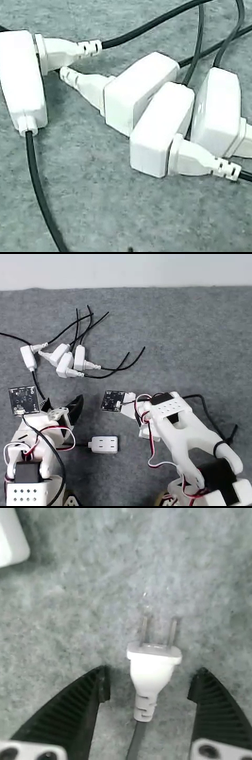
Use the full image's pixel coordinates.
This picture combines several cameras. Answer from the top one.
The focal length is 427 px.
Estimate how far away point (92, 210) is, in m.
0.195
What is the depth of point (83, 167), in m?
0.204
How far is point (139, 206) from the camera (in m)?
0.199
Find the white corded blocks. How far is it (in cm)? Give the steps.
Location: (161, 123)
Opposite edges: (141, 171), (180, 86)
Size in the image = sqrt((180 - 141)^2 + (171 - 86)^2) = 94 px
Actual size ≈ 4.5 cm
Distance from the camera = focal length * actual size / size in the image = 427 * 4.5 / 94 = 20.4 cm
